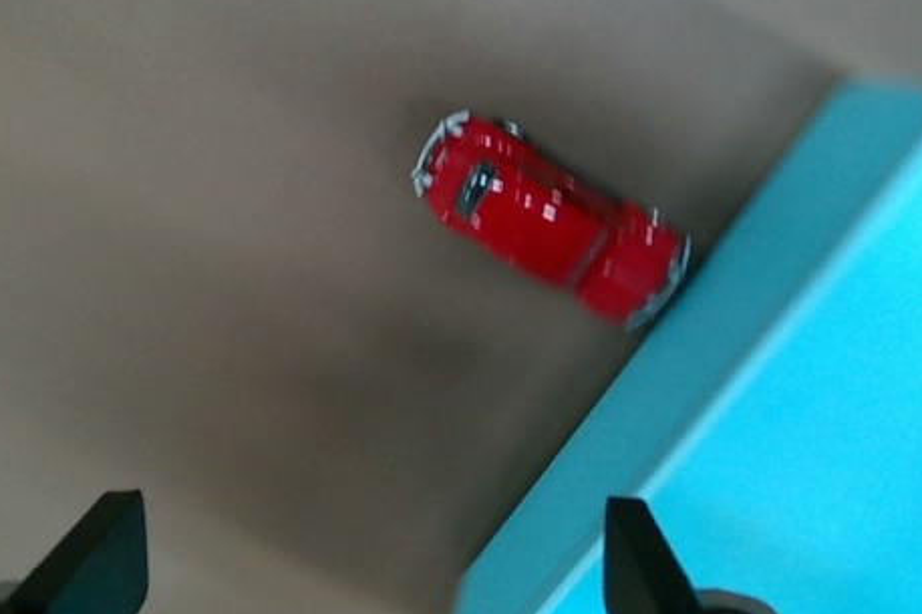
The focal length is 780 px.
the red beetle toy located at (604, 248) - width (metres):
0.042
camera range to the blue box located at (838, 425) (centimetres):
34.6
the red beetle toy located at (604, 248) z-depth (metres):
0.298
